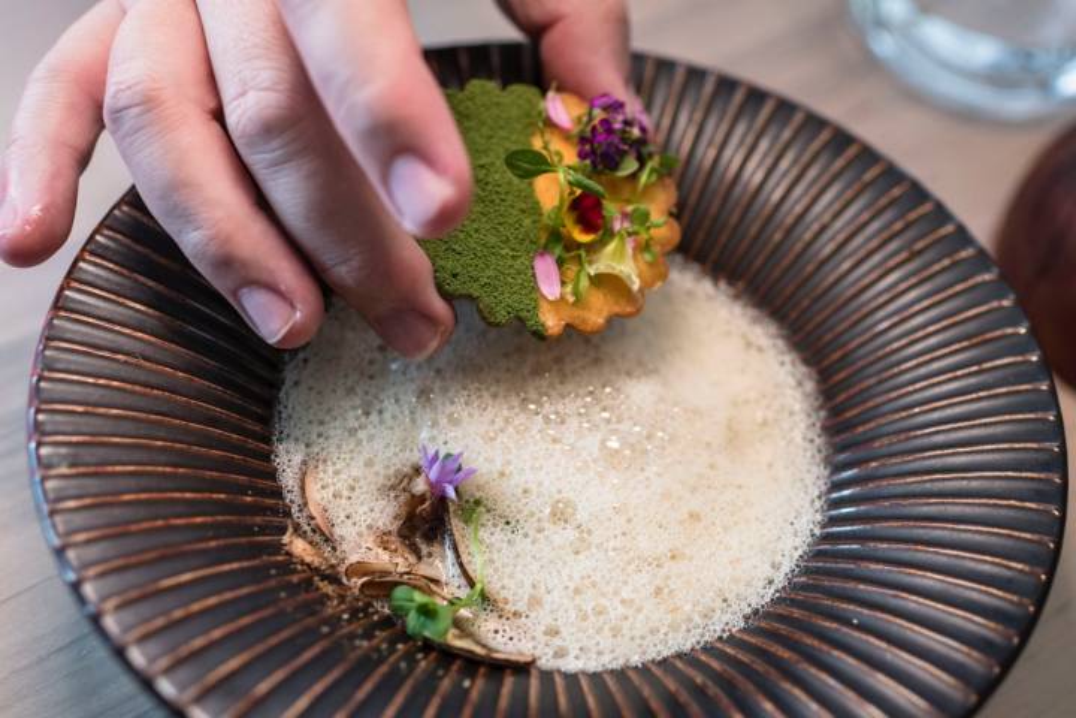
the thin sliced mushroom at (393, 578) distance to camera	32.3 cm
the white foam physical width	12.6 cm
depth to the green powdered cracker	35.0 cm
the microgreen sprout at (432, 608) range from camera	31.4 cm
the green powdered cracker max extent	5.4 cm
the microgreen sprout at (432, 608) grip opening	1.6 cm
